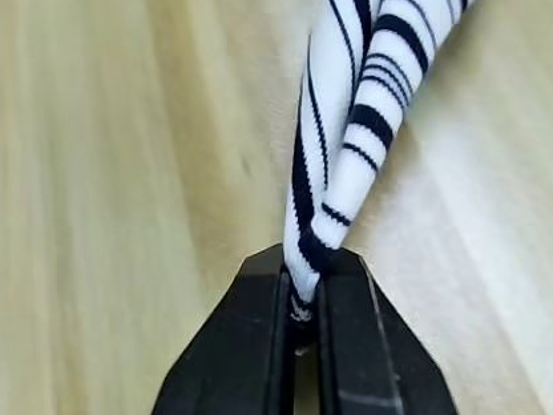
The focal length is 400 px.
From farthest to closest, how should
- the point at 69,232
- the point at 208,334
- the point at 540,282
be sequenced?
the point at 69,232 > the point at 540,282 > the point at 208,334

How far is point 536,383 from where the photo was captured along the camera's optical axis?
0.09 metres

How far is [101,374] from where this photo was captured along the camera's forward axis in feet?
0.35

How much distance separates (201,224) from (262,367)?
0.06 m

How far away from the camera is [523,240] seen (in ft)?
0.32

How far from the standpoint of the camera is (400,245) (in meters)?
0.10

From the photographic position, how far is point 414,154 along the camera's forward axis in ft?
0.37

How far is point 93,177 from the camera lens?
133 millimetres

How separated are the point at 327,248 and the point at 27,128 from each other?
0.12 metres

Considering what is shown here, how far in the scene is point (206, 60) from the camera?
0.470ft

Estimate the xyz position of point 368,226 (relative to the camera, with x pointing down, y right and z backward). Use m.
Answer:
(0.005, 0.025, -0.106)

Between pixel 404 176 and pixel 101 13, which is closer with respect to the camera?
pixel 404 176

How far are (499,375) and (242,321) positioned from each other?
0.06m

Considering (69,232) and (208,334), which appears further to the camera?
(69,232)

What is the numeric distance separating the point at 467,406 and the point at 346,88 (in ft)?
0.26

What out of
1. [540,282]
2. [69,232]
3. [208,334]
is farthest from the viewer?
[69,232]

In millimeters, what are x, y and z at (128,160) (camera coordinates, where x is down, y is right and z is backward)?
(-15, -46, -133)

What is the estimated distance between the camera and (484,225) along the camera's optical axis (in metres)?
0.10

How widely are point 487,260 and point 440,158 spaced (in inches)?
1.22

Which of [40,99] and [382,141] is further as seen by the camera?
[40,99]

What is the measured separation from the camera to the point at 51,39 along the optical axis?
163mm

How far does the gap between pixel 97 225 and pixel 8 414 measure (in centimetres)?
5.4

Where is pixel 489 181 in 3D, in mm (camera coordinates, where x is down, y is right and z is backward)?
(-7, 58, -106)
